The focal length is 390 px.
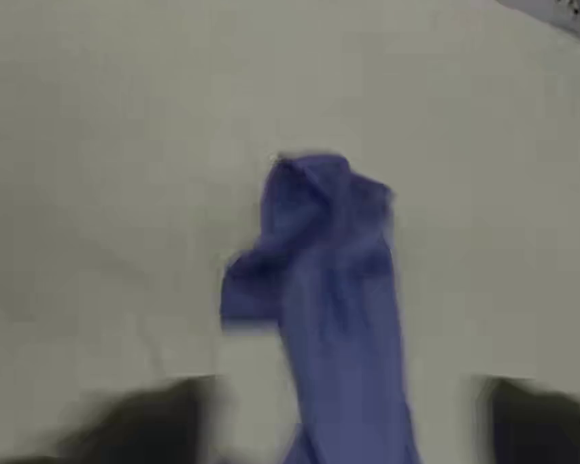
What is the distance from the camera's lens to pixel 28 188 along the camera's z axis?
0.281 meters

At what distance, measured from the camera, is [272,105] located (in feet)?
1.249

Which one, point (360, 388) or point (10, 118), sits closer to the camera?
point (360, 388)

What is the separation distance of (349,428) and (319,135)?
0.262 m

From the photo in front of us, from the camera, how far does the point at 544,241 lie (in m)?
0.332

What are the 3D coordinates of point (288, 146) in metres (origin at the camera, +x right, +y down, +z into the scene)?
(-0.002, -0.078, 0.349)

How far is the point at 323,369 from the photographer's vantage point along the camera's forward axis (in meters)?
0.215

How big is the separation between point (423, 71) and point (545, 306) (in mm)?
350

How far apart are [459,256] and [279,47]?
33.3cm

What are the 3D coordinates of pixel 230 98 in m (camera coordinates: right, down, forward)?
(-0.063, -0.135, 0.377)

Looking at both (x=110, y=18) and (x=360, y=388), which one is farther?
(x=110, y=18)

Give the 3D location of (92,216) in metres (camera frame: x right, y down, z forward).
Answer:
(-0.153, -0.010, 0.277)

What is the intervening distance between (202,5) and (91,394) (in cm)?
50.8

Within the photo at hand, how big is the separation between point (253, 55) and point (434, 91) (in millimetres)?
235

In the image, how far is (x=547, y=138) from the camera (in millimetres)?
443

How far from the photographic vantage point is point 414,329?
0.857ft

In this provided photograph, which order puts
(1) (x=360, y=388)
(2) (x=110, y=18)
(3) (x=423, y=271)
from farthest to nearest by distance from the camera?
(2) (x=110, y=18), (3) (x=423, y=271), (1) (x=360, y=388)

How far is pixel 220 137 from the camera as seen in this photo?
343mm

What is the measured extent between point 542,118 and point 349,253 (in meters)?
0.423

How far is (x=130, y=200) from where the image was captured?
0.957 ft

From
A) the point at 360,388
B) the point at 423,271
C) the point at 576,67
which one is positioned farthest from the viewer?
the point at 576,67

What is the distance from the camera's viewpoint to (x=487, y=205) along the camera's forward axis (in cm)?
34.7

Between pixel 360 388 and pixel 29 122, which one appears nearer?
pixel 360 388
